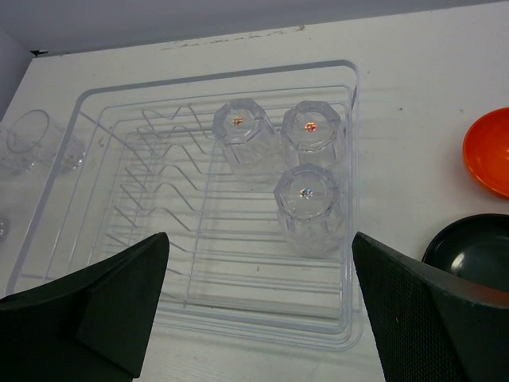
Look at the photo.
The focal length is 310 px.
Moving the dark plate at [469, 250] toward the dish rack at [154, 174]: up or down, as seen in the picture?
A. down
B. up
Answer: B.
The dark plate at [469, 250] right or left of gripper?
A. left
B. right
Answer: B.
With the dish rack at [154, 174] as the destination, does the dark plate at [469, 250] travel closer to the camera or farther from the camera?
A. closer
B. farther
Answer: B.
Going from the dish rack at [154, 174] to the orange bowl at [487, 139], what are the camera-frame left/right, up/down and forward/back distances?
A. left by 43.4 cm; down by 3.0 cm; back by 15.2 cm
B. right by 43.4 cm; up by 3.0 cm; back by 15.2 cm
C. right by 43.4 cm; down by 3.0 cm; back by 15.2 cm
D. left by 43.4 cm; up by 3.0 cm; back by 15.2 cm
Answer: B.
